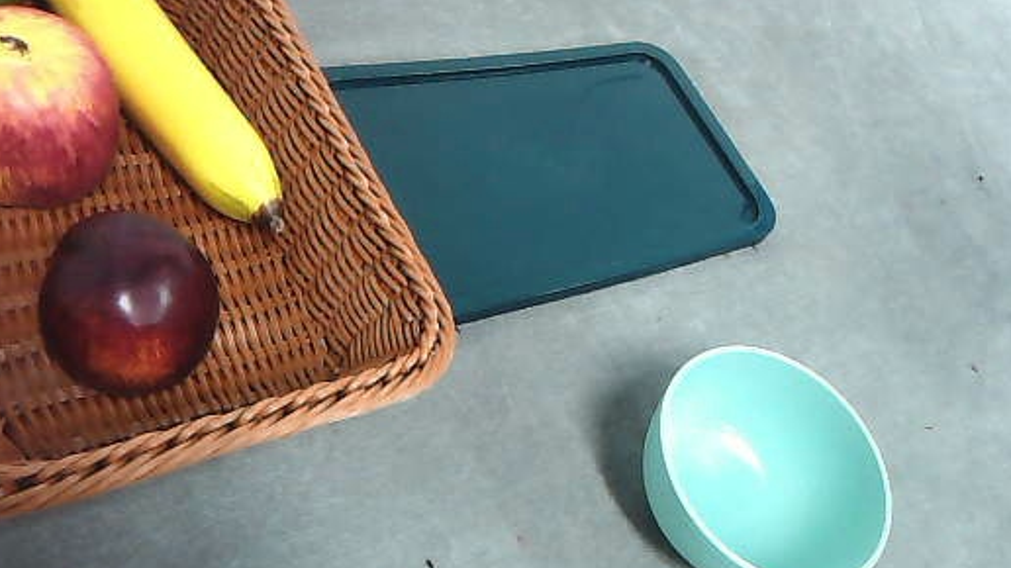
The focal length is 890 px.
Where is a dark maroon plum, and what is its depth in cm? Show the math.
Location: (128, 302)
Edges: (129, 212), (129, 396)
Apparent span = 396 - 212 = 184 px
True span ≈ 6.6 cm
Depth = focal length · true span / apparent span = 890 · 6.6 / 184 = 31.9 cm
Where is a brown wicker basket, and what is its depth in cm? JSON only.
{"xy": [347, 226], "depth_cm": 38.5}
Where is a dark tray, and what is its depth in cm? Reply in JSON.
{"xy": [533, 167], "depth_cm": 50.9}
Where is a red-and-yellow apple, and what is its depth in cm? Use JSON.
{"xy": [16, 102], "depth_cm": 32.1}
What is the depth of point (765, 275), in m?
0.546
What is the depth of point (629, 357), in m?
0.475
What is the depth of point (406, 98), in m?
0.498
